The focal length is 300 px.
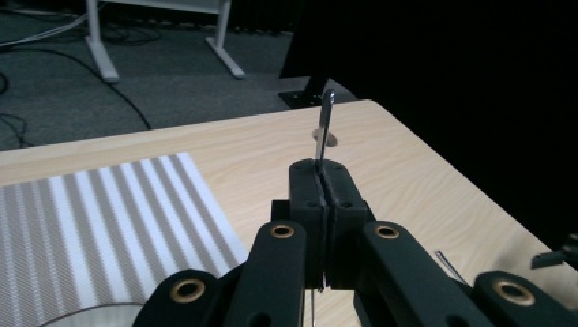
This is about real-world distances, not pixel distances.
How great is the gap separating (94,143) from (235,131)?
0.19 m

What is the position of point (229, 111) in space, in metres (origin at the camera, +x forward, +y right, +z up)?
(1.649, -0.331, 0.294)

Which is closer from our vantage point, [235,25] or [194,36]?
[194,36]

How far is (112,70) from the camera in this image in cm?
151.8

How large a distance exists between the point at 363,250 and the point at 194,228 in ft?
0.94

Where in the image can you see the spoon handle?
(325, 123)

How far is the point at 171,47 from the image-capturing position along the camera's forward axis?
1.95 meters

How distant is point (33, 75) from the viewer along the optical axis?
1.36 m

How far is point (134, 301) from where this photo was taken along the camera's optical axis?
0.841 feet

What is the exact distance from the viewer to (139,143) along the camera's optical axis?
0.38 meters

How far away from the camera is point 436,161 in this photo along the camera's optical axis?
0.61 m

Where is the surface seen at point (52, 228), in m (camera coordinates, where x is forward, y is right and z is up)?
(0.277, -0.224, -0.061)

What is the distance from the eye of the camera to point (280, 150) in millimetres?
468

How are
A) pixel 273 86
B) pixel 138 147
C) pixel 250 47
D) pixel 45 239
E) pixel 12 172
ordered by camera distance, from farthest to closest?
pixel 250 47 → pixel 273 86 → pixel 138 147 → pixel 12 172 → pixel 45 239

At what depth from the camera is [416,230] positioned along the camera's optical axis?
0.44m

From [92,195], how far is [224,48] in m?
2.08

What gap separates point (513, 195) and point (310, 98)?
126.3 centimetres

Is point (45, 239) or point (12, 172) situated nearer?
point (45, 239)
